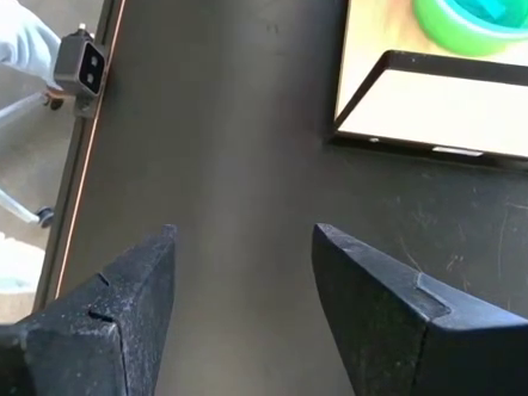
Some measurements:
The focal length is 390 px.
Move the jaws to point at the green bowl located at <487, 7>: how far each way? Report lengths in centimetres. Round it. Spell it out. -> Right by twenty-two centimetres and up by eight centimetres
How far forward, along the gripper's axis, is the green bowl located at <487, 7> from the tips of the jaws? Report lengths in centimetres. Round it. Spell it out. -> Twenty-seven centimetres
